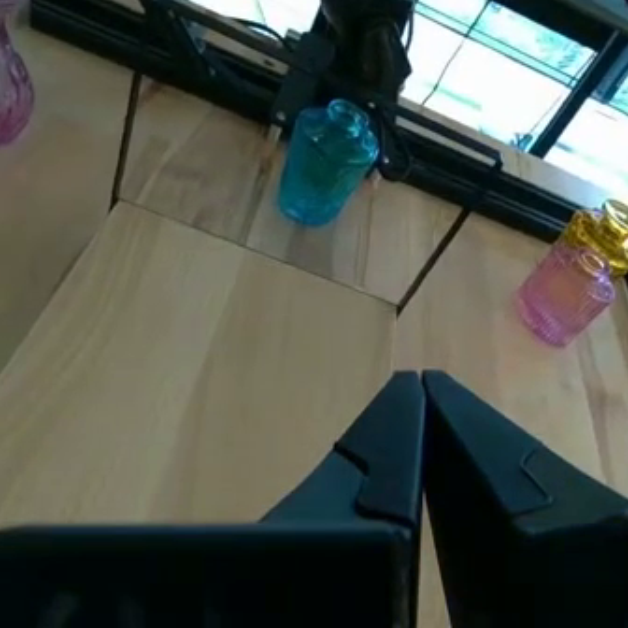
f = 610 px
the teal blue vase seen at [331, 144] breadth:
0.064 m
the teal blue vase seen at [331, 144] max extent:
0.106 m
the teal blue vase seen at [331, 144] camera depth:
0.472 m
